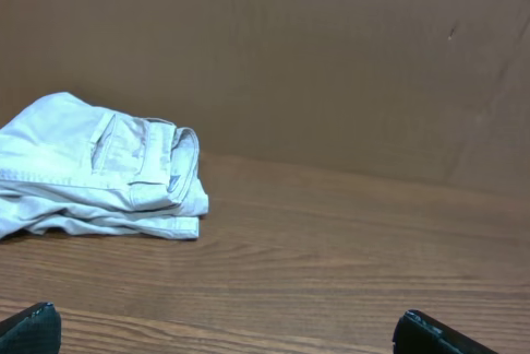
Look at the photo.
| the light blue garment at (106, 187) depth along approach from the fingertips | 0.279 m |
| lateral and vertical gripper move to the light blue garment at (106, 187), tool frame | left by 0.134 m; down by 0.087 m |
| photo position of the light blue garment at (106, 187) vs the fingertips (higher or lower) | higher |
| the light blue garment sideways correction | left by 0.134 m |
